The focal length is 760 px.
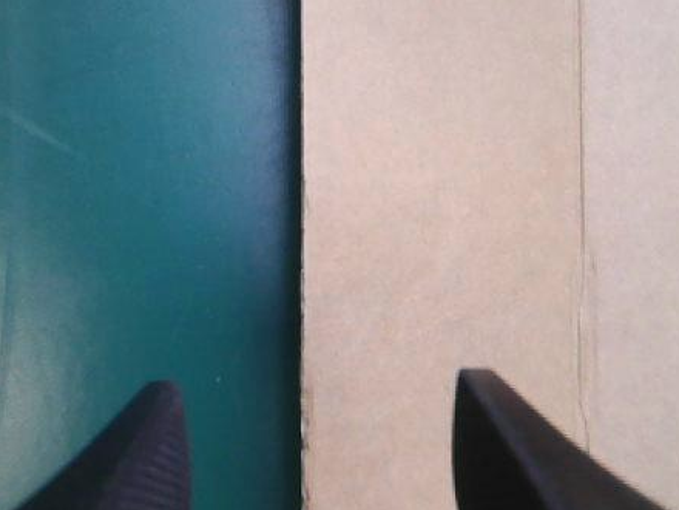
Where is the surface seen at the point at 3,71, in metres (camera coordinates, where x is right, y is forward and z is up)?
(-0.105, 0.236, 0.057)

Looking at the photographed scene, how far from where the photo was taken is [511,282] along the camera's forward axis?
0.259m

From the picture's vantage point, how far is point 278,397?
0.816 ft

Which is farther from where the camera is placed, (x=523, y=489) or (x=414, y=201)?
(x=414, y=201)

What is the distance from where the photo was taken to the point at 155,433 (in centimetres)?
9.9

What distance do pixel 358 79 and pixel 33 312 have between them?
12.8cm

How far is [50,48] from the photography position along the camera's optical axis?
0.782 feet

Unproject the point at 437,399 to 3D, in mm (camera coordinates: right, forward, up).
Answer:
(32, 256, -48)

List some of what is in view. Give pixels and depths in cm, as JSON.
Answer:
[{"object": "board", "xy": [471, 207], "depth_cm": 25.8}]

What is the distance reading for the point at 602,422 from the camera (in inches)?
10.35

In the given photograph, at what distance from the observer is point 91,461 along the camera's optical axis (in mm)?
91

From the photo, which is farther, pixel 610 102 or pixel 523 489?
pixel 610 102

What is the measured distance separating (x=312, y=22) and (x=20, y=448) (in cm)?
16.4

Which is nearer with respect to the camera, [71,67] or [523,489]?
[523,489]

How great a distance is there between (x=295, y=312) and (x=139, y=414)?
14.8 centimetres

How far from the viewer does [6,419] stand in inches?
9.19

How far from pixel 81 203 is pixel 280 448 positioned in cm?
10.1

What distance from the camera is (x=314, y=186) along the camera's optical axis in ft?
0.821
